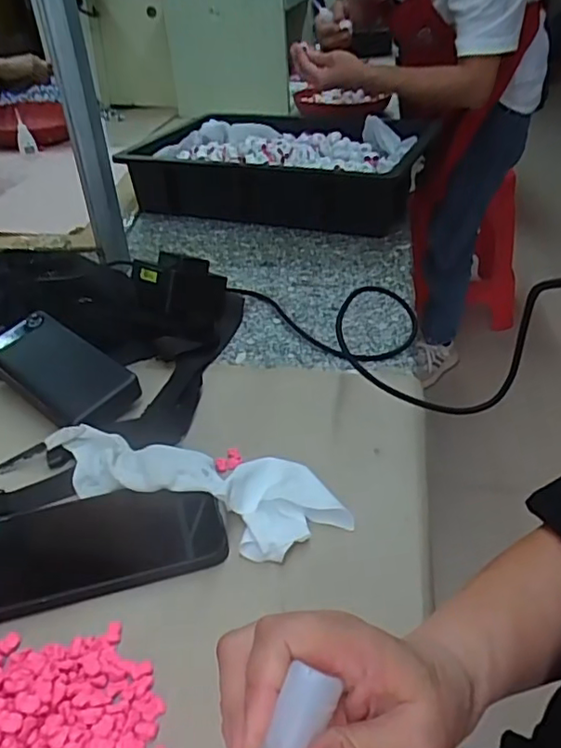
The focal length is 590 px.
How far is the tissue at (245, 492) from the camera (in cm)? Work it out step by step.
Edges: (72, 480), (354, 526)
True size ~ 20.5 cm
Size in the image = sqrt((354 - 72)**2 + (526 - 480)**2) = 286 px
Distance = focal length * true size / size in the image = 590 * 20.5 / 286 = 42.3 cm
